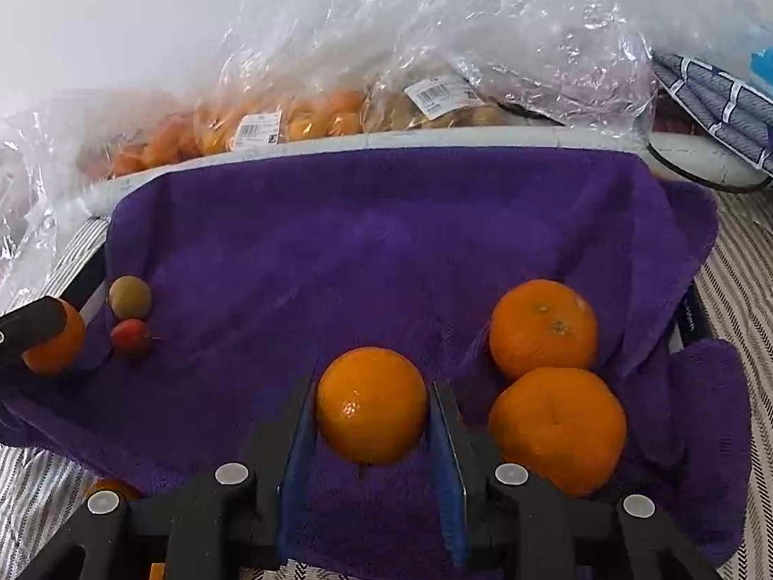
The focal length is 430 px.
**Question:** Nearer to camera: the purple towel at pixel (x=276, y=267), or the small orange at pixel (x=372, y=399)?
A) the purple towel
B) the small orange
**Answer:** B

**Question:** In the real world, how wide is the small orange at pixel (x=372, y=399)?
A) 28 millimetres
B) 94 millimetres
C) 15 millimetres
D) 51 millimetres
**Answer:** A

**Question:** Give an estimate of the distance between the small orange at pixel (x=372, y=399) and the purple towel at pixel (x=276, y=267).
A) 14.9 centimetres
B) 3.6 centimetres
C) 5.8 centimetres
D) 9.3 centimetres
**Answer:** A

